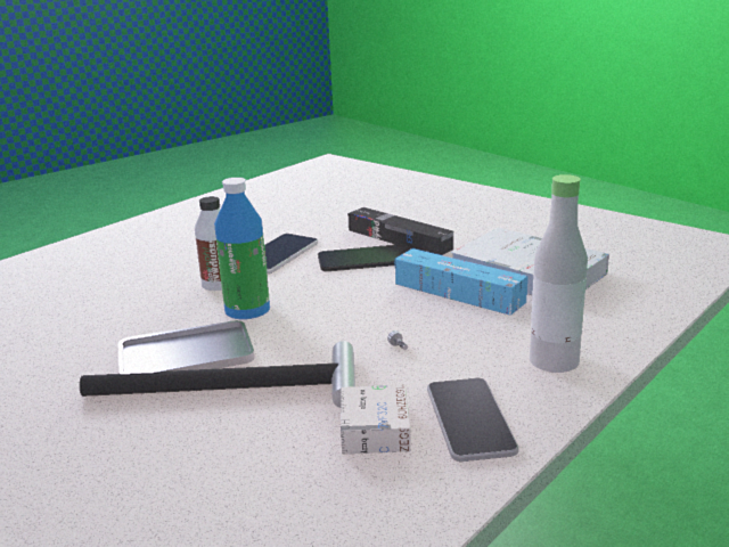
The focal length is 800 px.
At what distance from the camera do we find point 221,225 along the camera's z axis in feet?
3.516

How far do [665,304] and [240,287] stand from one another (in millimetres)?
587

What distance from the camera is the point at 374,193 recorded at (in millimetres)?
1618

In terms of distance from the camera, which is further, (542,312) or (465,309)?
(465,309)

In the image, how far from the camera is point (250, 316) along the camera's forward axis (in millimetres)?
1117

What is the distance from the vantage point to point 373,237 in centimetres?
138.7

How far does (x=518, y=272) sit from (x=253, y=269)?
380mm

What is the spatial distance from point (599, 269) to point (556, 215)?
12.86 inches

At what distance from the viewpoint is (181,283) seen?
124.1 centimetres

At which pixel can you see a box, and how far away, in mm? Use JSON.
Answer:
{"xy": [401, 230], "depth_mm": 1335}

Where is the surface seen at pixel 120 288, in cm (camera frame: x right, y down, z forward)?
(-37.4, 2.4, 123.0)

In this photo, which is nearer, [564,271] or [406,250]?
[564,271]

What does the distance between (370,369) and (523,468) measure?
251 mm

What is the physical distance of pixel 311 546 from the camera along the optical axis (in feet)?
2.315

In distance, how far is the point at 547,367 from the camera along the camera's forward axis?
0.959 m

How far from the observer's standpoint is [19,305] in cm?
118.6

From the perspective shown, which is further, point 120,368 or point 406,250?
point 406,250

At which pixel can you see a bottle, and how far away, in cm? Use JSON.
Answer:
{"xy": [242, 254], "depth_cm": 108.0}

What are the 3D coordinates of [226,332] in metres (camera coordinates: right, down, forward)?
(-0.186, 0.079, 1.079)

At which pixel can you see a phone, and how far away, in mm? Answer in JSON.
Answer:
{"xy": [360, 258], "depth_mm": 1286}
